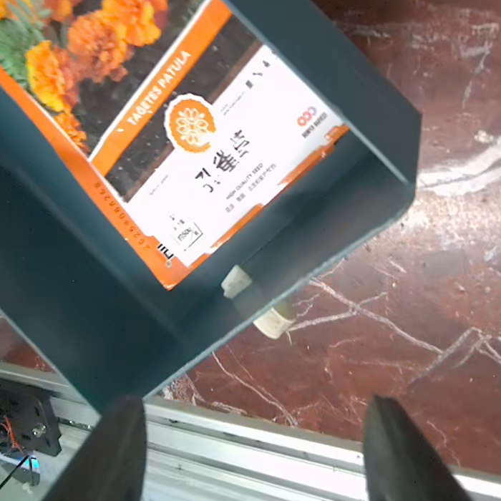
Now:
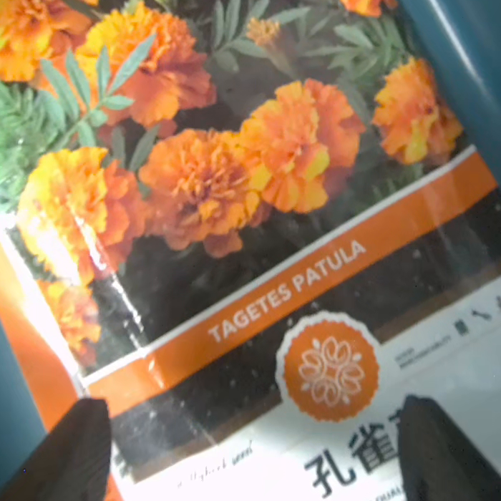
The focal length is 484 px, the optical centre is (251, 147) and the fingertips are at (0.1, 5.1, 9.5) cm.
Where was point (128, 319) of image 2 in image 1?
[91, 124]
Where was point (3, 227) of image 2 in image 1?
[29, 94]
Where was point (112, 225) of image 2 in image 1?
[66, 78]
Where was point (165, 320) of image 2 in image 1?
[106, 120]
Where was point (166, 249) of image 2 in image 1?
[93, 83]
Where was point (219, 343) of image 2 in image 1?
[135, 125]
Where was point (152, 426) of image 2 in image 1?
[122, 174]
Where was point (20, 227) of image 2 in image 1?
[34, 92]
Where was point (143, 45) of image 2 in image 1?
out of view
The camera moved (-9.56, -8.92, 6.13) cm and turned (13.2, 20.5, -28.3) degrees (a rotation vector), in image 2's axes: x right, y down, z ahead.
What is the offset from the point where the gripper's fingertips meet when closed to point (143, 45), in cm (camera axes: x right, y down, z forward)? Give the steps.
In image 1: out of view, so can't triangulate
Depth by eye ≈ 11.6 cm
Right of the camera = (x - centre x) * depth / focal length = (143 - 251) * 11.6 / 484 = -2.6 cm
Down from the camera = (y - centre y) * depth / focal length = (45 - 147) * 11.6 / 484 = -2.4 cm
From the fingertips = (right, down, depth) - fingertips = (-2.6, -2.4, 11.6) - (0.1, 5.1, 9.5) = (-2.7, -7.5, 2.1) cm
Between the fingers? no
